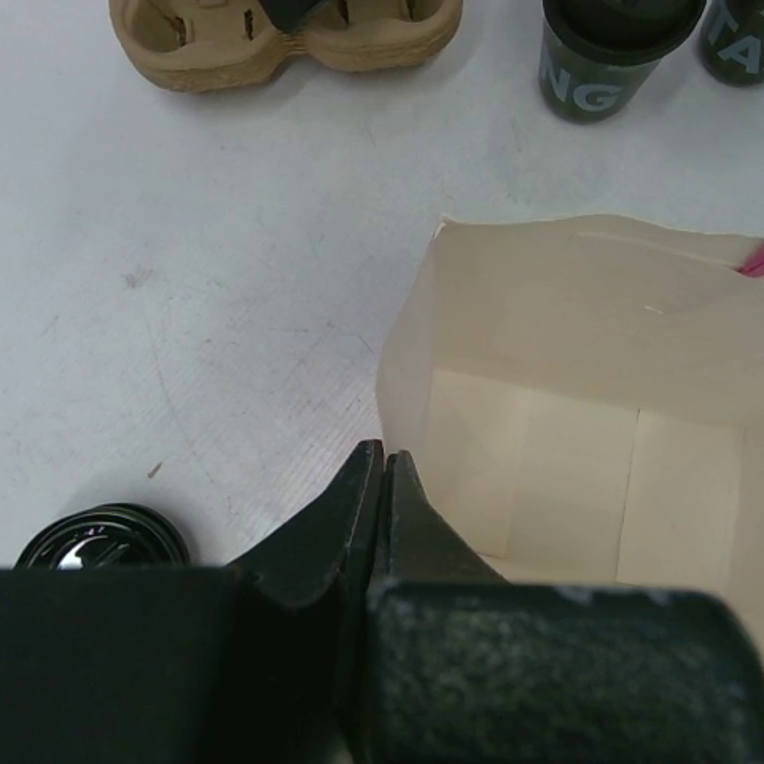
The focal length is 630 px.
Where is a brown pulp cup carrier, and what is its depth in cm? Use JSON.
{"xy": [183, 43], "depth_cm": 41.1}
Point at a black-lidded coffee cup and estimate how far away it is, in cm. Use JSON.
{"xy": [605, 46], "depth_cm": 33.3}
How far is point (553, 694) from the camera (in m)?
0.03
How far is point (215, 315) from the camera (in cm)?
41.3
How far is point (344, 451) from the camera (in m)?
0.40
